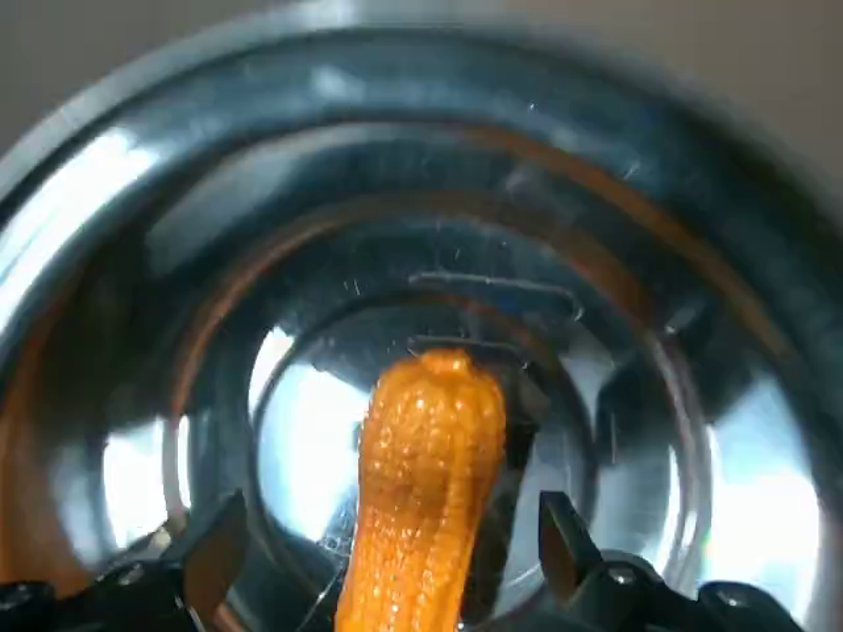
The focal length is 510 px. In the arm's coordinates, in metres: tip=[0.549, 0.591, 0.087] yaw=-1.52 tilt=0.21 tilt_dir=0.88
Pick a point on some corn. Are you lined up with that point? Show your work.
Corn: at (427, 447)
Going straight down, the gripper lands at: (395, 496)
Gap right in the picture ≈ 0.010 m
Gap up in the picture ≈ 0.016 m
Picture right, in the arm's axes = (cos(yaw), sin(yaw)) = (cos(-1.52), sin(-1.52)) = (0.051, -0.999)
Picture up, in the arm's axes = (-sin(yaw), cos(yaw)) = (0.999, 0.051)
Move = gap right × picture right + gap up × picture up = 0.010 × (0.051, -0.999) + 0.016 × (0.999, 0.051) = (0.016, -0.009) m
Target = tip + move = (0.549, 0.591) + (0.016, -0.009) = (0.565, 0.582) m
Distance to move = √(0.016² + (-0.009)²) = 0.018 m
Lined up (within 0.02 m)? 0.018 < 0.02, so yes
